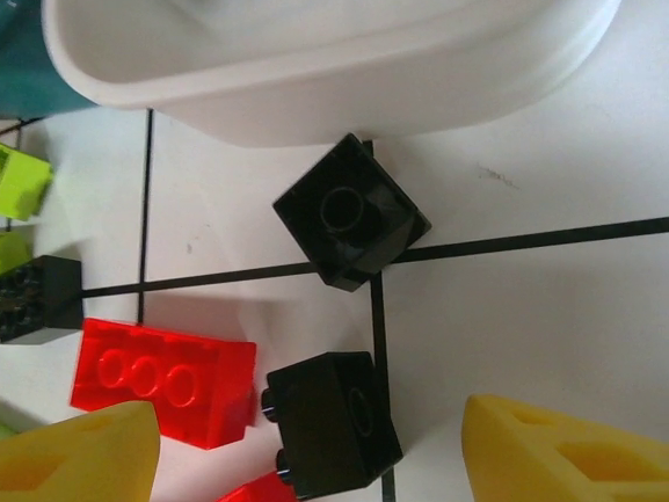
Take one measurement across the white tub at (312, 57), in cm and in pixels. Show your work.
Actual span ≈ 14.8 cm
Opposite edges: (52, 58), (584, 58)
Span in pixels = 584 − 52 = 532 px
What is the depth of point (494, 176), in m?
0.132
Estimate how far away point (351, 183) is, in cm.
12.8
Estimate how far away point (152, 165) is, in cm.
19.8
